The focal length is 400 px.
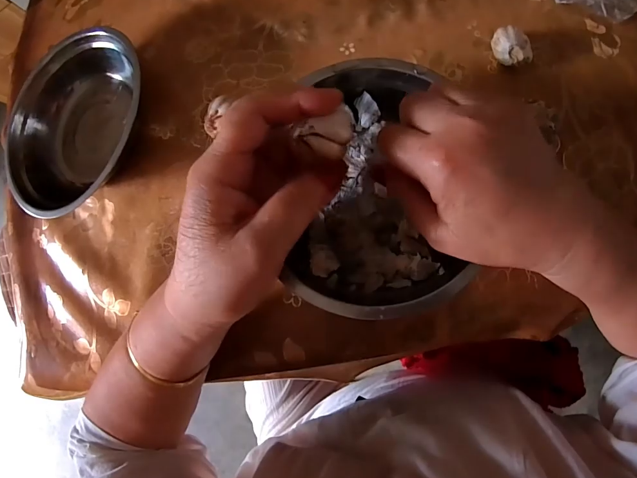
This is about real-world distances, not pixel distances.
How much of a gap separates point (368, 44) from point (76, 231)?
1.058 feet

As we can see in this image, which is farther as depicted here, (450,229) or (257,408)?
(257,408)

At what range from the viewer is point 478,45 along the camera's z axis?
290 millimetres

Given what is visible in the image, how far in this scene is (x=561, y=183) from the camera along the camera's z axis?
176 millimetres

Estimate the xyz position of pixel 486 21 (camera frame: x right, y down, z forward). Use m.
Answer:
(0.145, -0.195, 0.291)

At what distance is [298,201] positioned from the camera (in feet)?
0.60

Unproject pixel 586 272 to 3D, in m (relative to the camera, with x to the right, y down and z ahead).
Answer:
(0.146, 0.017, 0.182)

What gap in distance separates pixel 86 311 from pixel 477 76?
411 mm

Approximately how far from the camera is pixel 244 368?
12.03 inches

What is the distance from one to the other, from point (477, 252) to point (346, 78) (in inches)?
6.63

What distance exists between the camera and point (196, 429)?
1027 millimetres

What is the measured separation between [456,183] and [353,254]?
0.10 meters

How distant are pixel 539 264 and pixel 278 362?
0.675 ft

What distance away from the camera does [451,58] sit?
292mm

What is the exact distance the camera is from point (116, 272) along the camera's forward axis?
33.3 centimetres

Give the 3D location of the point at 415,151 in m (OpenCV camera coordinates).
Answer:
(0.048, -0.044, 0.190)

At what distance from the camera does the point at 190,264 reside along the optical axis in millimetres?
185

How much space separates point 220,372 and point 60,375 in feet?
0.66

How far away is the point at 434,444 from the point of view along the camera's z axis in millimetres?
267
